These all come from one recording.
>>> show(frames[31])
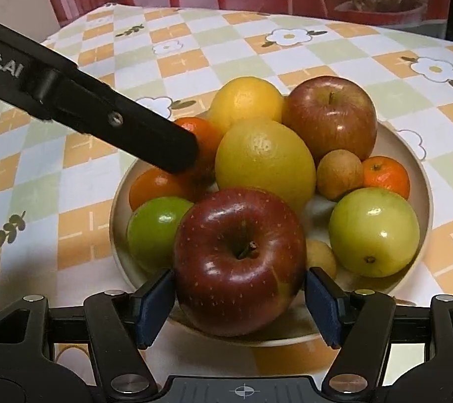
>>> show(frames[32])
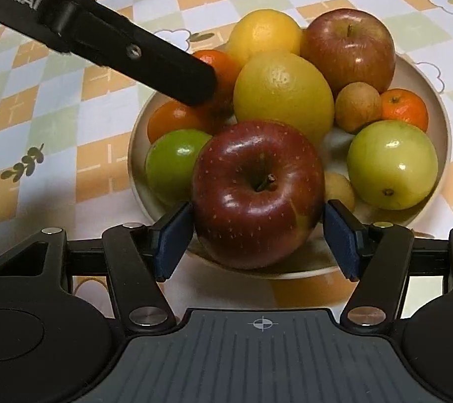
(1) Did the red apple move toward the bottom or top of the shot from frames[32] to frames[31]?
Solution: Bottom
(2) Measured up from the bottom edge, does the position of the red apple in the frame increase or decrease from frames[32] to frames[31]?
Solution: Decrease
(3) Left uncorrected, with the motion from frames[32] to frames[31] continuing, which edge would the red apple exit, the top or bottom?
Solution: Bottom
